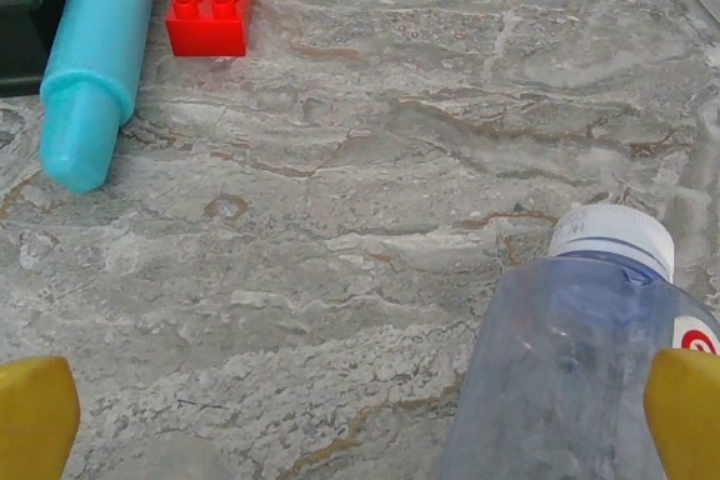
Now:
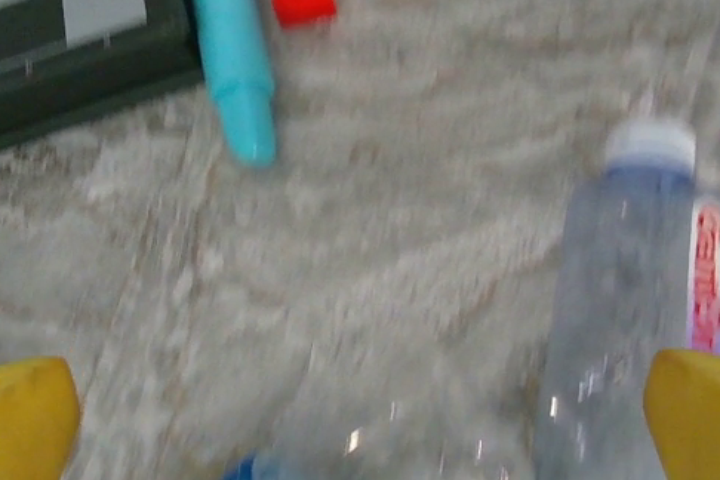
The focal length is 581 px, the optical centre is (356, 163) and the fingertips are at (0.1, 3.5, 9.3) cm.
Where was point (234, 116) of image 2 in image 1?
[61, 116]
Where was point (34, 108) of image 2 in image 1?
out of view
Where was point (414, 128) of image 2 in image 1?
[300, 190]
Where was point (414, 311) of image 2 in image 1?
[228, 442]
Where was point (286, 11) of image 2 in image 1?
[181, 28]
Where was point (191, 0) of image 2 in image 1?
out of view
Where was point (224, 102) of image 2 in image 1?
[54, 98]
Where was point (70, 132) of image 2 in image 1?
out of view
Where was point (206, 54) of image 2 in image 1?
[58, 43]
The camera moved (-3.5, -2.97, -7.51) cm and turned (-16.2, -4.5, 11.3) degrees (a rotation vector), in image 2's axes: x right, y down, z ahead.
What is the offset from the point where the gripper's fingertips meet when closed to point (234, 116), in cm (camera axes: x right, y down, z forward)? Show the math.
Match in image 1: (61, 116)
Lens distortion: small
With the camera's turn undone = (61, 116) rotated by (16.2, 4.5, -11.3) degrees = (84, 5)
Disparity in x = 84 - 234 = -150 px
Pixels from centre = 84 - 356 = -272 px
Depth = (focal length * move right - pixels from centre * move ahead) / disparity = (581 * (-3.5) - (-272) * (-7.51)) / (-150) = (-2033.5 - 2042.72) / (-150) = -4076.22 / (-150) = 27.2 cm
Right of the camera = (x - centre x) * depth / focal length = (234 - 356) * 27.2 / 581 = -5.7 cm
Down from the camera = (y - centre y) * depth / focal length = (116 - 163) * 27.2 / 581 = -2.2 cm
Offset = (right, down, depth) - fingertips = (-5.7, -2.2, 27.2) - (0.1, 3.5, 9.3) = (-5.8, -5.7, 17.9) cm
Would the fingertips close on that exact spot? no
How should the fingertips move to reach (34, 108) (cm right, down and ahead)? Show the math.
Match in image 1: out of view, so can't triangulate
Depth ≈ 28.7 cm
Right of the camera = (x - centre x) * depth / focal length = (34 - 356) * 28.7 / 581 = -15.9 cm
Down from the camera = (y - centre y) * depth / focal length = (108 - 163) * 28.7 / 581 = -2.7 cm
Offset = (right, down, depth) - fingertips = (-15.9, -2.7, 28.7) - (0.1, 3.5, 9.3) = (-16.0, -6.2, 19.4) cm
Would the fingertips close on that exact spot? no
